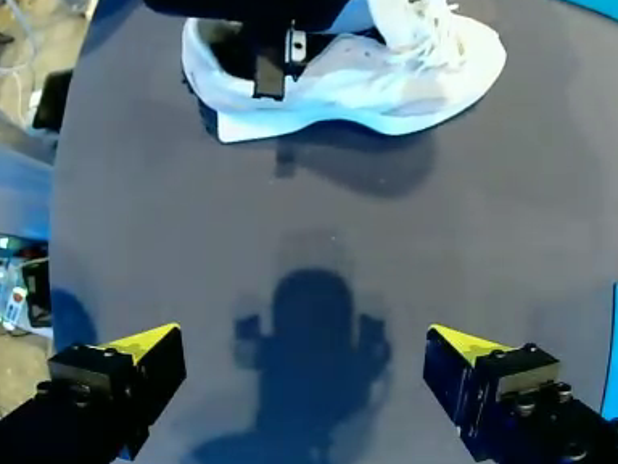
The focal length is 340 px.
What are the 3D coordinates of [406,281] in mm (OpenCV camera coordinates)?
(85, 44, 286)

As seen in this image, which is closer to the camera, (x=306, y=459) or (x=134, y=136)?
(x=306, y=459)

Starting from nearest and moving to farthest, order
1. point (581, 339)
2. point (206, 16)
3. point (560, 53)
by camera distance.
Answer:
point (206, 16)
point (581, 339)
point (560, 53)

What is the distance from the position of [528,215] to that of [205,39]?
0.335 metres

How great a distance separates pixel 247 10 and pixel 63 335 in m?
0.363

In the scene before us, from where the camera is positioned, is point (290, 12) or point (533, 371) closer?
point (533, 371)

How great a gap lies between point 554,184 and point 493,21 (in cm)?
20.6

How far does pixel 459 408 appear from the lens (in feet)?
0.294

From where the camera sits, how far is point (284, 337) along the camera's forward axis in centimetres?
28.6

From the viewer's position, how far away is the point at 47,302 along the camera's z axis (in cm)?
73.0

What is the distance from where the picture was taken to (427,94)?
248 mm

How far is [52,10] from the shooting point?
1.213m

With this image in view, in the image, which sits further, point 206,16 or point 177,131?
point 177,131

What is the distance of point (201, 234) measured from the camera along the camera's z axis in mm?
295

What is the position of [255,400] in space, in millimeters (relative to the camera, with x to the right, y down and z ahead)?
(-49, 155, 281)

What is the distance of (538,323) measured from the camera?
27.7cm

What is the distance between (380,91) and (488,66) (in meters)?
0.113

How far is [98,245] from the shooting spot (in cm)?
29.7

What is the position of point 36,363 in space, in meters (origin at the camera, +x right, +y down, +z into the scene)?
(-1.192, 0.608, 1.051)

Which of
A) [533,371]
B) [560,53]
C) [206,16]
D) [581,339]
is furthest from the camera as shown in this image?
[560,53]

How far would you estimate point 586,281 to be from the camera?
10.91 inches

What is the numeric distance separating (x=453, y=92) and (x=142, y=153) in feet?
0.975

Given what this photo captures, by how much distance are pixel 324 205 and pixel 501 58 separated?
22.0cm
